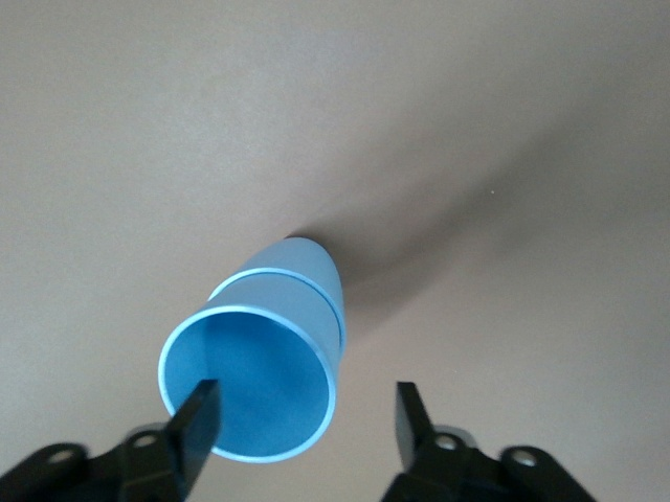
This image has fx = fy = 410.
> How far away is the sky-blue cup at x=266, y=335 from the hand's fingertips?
The fingertips are 10.3 cm from the sky-blue cup at x=266, y=335.
